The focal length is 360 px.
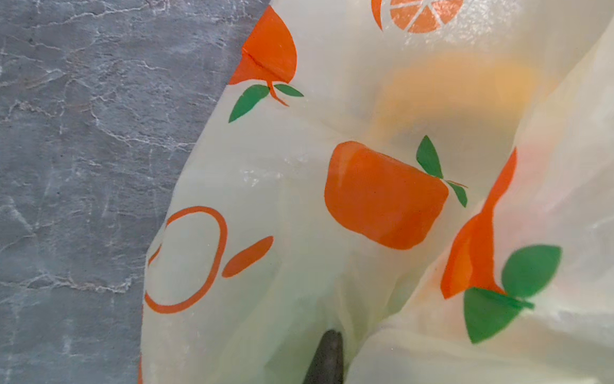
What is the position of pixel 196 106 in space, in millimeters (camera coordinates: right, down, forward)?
(-48, -37, 166)

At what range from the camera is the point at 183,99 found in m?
0.166

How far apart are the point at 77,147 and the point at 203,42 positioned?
6.6cm

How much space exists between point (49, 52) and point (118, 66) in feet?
0.088

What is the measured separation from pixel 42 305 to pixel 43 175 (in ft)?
0.152

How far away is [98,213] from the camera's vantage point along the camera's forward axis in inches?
6.30

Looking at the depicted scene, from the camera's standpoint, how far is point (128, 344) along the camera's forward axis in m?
0.157

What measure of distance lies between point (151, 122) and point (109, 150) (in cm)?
1.9

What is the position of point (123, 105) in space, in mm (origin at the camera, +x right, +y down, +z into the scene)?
(-78, -36, 164)

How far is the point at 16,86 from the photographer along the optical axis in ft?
0.531

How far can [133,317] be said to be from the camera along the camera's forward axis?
0.158 metres

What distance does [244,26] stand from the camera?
0.171 metres

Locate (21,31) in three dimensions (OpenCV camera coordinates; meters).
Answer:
(-0.119, -0.065, 0.164)

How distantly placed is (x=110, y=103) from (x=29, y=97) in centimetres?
3.0

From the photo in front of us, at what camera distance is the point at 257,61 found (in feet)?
0.555

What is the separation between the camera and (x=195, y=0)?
171 millimetres

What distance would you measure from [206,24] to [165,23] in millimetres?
18

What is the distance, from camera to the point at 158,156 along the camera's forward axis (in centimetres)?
16.3
